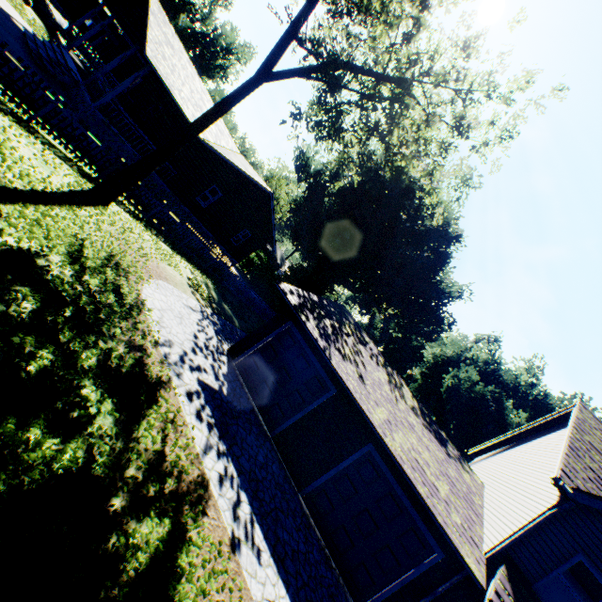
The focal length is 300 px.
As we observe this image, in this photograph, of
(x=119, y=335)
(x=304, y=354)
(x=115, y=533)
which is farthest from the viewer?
(x=304, y=354)

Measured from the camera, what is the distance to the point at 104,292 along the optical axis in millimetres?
7402

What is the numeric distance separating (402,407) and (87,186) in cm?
1447

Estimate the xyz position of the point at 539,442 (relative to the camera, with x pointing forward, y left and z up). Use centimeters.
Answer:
(1348, -1068, -634)

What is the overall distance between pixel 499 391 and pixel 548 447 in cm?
2801

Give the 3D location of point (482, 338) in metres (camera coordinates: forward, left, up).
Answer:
(48.56, -29.21, -5.99)

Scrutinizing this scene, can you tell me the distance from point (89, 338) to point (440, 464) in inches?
465

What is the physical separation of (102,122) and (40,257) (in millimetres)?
12339

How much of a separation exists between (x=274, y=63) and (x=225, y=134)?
12603 mm

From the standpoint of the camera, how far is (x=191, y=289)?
1390cm

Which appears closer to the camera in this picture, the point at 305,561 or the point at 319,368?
the point at 305,561

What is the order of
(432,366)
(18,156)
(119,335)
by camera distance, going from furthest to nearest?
(432,366) → (18,156) → (119,335)

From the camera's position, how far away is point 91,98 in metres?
14.4

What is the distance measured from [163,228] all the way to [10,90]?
683cm

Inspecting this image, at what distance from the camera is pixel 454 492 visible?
399 inches

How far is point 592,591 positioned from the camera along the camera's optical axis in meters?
14.2

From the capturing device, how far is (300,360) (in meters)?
12.1

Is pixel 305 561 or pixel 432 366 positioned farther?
pixel 432 366

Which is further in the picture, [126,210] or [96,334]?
[126,210]

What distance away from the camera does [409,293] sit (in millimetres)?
40188

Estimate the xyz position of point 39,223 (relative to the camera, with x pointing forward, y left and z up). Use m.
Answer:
(6.64, 5.76, 1.71)

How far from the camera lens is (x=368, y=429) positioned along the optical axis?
34.3 feet

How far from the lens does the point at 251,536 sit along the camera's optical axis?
657 cm
